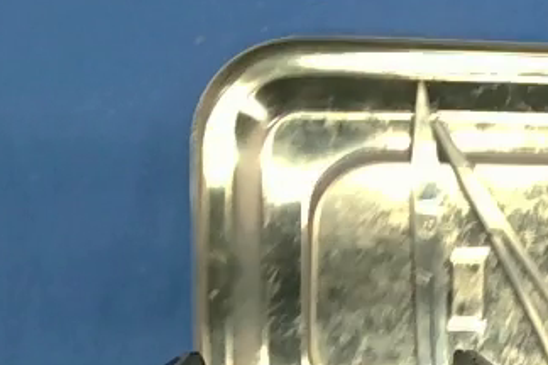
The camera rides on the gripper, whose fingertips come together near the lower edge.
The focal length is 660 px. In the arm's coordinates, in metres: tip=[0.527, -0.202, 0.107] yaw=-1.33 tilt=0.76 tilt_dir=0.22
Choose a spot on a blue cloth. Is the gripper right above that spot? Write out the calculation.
Blue cloth: at (29, 7)
Going straight down, the gripper lands at: (334, 303)
Offset right in the image ~ -0.101 m
Offset up in the image ~ 0.100 m
Image right, in the arm's axes = (cos(yaw), sin(yaw)) = (cos(-1.33), sin(-1.33)) = (0.238, -0.971)
Image up, in the arm's axes = (-sin(yaw), cos(yaw)) = (0.971, 0.238)
Move = offset right * image right + offset up * image up = -0.101 * (0.238, -0.971) + 0.100 * (0.971, 0.238) = (0.073, 0.122) m
Goal = tip + move = (0.527, -0.202) + (0.073, 0.122) = (0.600, -0.080) m
Length of the move = sqrt(0.073**2 + 0.122**2) = 0.142 m
Lined up (within 0.02 m)? 0.142 >= 0.02, so no
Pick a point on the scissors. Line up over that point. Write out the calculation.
Scissors: at (503, 239)
Going straight down, the gripper lands at: (334, 303)
Offset right in the image ~ 0.058 m
Offset up in the image ~ 0.023 m
Image right, in the arm's axes = (cos(yaw), sin(yaw)) = (cos(-1.33), sin(-1.33)) = (0.238, -0.971)
Image up, in the arm's axes = (-sin(yaw), cos(yaw)) = (0.971, 0.238)
Move = offset right * image right + offset up * image up = 0.058 * (0.238, -0.971) + 0.023 * (0.971, 0.238) = (0.036, -0.051) m
Goal = tip + move = (0.527, -0.202) + (0.036, -0.051) = (0.563, -0.253) m
Length of the move = sqrt(0.036**2 + (-0.051)**2) = 0.062 m
Lined up already (within 0.02 m)? 0.062 >= 0.02, so no
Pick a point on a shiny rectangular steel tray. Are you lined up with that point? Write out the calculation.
Shiny rectangular steel tray: at (406, 201)
Going straight down, the gripper lands at: (334, 303)
Offset right in the image ~ 0.024 m
Offset up in the image ~ 0.035 m
Image right, in the arm's axes = (cos(yaw), sin(yaw)) = (cos(-1.33), sin(-1.33)) = (0.238, -0.971)
Image up, in the arm's axes = (-sin(yaw), cos(yaw)) = (0.971, 0.238)
Move = offset right * image right + offset up * image up = 0.024 * (0.238, -0.971) + 0.035 * (0.971, 0.238) = (0.040, -0.015) m
Goal = tip + move = (0.527, -0.202) + (0.040, -0.015) = (0.567, -0.217) m
Length of the move = sqrt(0.040**2 + (-0.015)**2) = 0.043 m
Lined up (within 0.02 m)? 0.043 >= 0.02, so no
